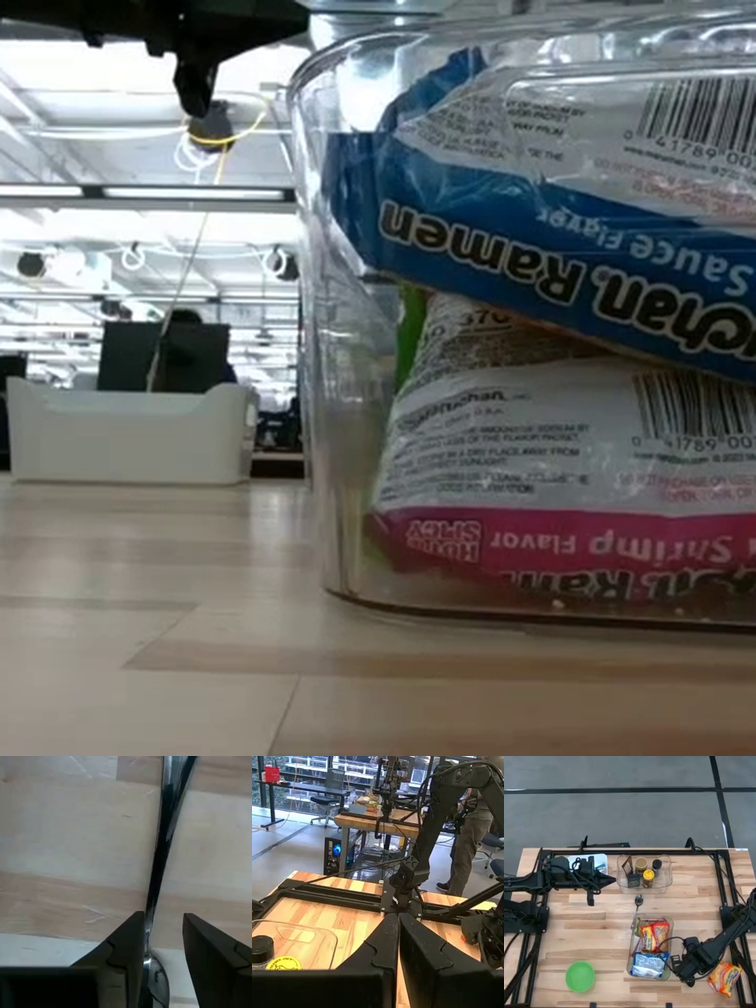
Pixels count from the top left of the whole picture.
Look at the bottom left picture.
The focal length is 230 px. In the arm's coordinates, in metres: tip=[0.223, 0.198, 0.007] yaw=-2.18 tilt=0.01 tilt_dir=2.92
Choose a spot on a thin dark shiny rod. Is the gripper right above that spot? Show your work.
Thin dark shiny rod: at (160, 854)
Going straight down, the gripper lands at: (162, 902)
Gap right in the image: about -0.001 m
Gap up in the image: about 0.028 m
Image right, in the arm's axes = (cos(yaw), sin(yaw)) = (cos(-2.18), sin(-2.18)) = (-0.572, -0.820)
Image up, in the arm's axes = (-sin(yaw), cos(yaw)) = (0.820, -0.572)
Move = gap right * image right + gap up * image up = -0.001 * (-0.572, -0.820) + 0.028 * (0.820, -0.572) = (0.024, -0.015) m
New position = tip + move = (0.223, 0.198) + (0.024, -0.015) = (0.247, 0.183) m
Length of the move = sqrt(0.024^2 + (-0.015)^2) = 0.028 m
Lined up (within 0.02 m)? 0.028 >= 0.02, so no
